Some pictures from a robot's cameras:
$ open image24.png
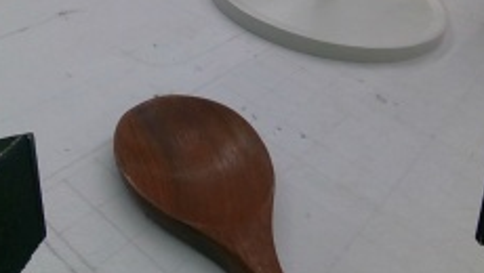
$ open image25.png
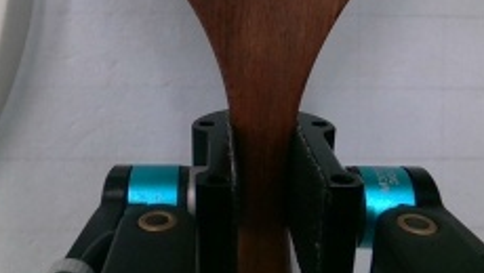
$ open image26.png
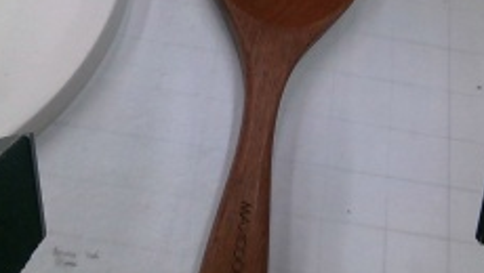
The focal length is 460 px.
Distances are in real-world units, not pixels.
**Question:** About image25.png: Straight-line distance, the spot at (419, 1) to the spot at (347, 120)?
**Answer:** 38 millimeters

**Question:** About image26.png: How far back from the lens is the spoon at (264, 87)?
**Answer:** 163 millimeters

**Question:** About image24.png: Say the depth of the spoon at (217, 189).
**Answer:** 212 millimeters

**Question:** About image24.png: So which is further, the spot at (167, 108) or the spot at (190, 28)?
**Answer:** The spot at (190, 28)

